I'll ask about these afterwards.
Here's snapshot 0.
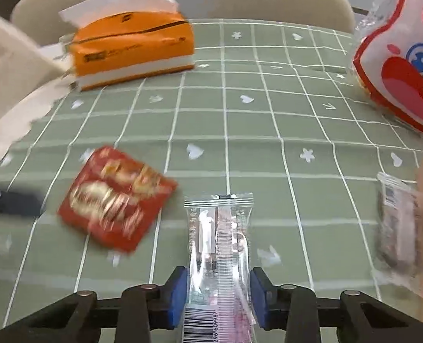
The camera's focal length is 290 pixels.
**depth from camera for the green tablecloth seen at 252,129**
274 mm

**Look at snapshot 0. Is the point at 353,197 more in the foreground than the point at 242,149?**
Yes

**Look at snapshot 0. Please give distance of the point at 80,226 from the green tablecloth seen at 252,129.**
175 mm

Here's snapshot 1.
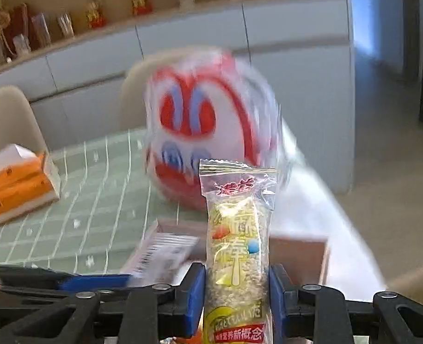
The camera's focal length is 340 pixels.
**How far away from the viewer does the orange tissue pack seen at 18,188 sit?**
564 mm

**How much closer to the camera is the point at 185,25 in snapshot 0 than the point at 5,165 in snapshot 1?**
239 mm

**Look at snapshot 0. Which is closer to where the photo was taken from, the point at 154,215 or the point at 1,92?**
The point at 154,215

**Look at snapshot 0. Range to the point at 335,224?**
195 mm

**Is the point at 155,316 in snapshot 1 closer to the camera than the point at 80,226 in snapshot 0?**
Yes

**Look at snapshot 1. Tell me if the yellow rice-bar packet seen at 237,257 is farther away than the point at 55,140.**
No

